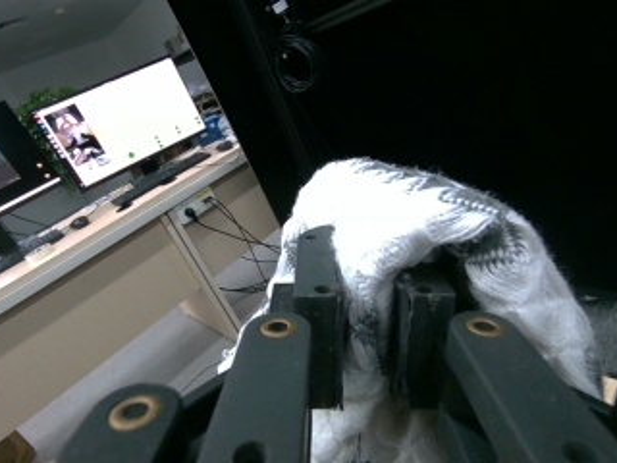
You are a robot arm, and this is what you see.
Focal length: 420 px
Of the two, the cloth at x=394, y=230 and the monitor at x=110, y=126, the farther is the monitor.
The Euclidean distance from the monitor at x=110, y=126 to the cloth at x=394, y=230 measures 194 cm.
